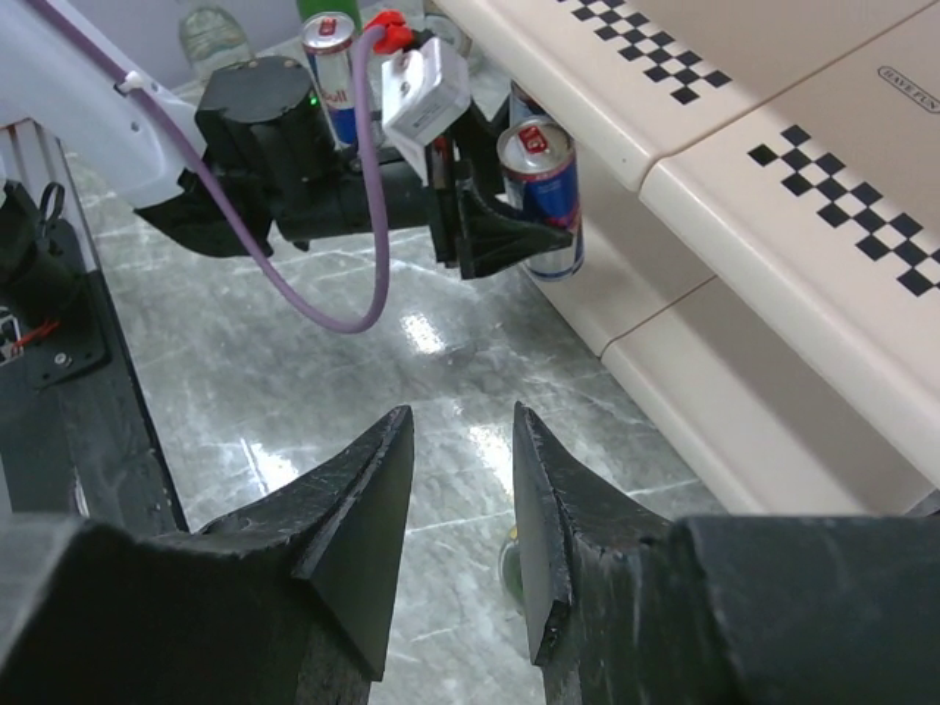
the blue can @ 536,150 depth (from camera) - 0.38 m
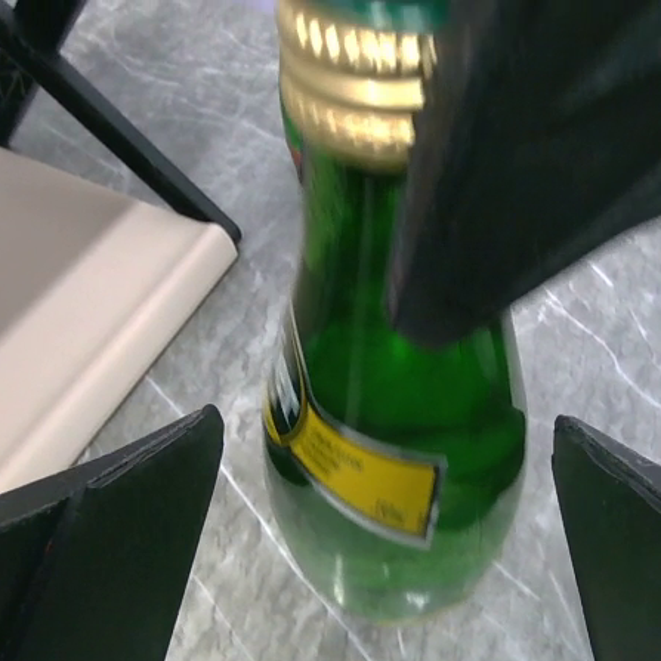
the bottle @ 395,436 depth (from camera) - 0.10 m
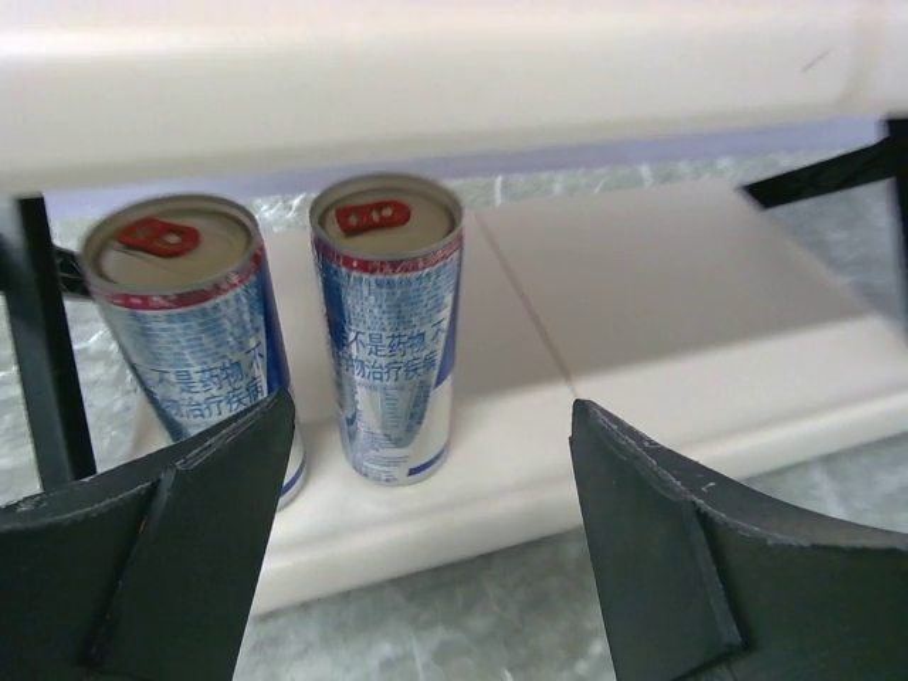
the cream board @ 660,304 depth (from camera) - 0.36 m
